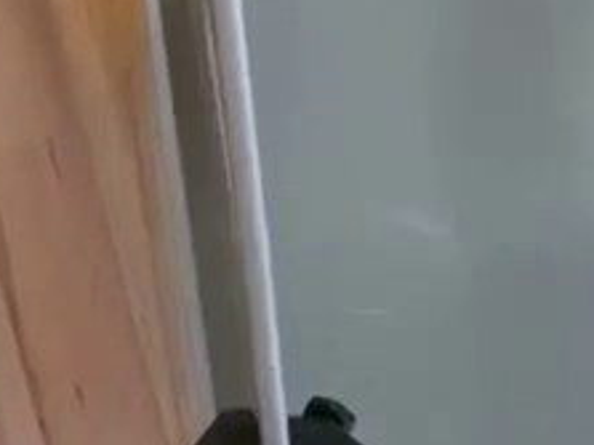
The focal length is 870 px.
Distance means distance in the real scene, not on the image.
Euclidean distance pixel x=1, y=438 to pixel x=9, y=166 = 79 millimetres
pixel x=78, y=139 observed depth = 250 millimetres
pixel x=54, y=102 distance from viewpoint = 248 millimetres
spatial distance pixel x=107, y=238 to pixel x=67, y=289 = 19 millimetres
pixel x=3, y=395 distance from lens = 241 millimetres
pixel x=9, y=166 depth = 244 millimetres
